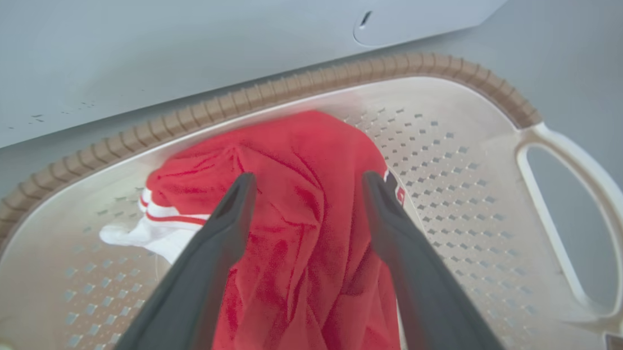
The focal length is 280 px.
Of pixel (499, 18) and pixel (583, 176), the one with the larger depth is pixel (499, 18).
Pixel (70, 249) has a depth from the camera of 147 millimeters.
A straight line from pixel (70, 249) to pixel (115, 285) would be 44 millimeters long.
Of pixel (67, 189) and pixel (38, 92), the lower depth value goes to pixel (67, 189).
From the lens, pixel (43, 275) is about 134 millimeters away.
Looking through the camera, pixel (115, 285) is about 177 millimeters away.
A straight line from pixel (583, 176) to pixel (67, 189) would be 258 millimeters long.
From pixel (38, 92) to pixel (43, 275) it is 136 millimeters.
